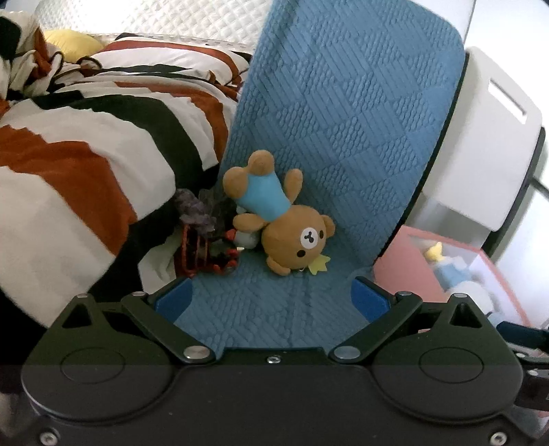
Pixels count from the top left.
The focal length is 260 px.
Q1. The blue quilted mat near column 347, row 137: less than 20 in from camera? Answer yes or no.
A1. yes

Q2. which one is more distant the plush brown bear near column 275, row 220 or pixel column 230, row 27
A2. pixel column 230, row 27

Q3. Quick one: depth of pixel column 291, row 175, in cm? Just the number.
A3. 44.4

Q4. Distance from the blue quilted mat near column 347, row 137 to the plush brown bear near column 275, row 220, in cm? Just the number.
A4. 19.3

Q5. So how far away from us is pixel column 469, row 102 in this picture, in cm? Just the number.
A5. 36.5

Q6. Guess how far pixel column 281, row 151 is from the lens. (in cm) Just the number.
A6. 45.0

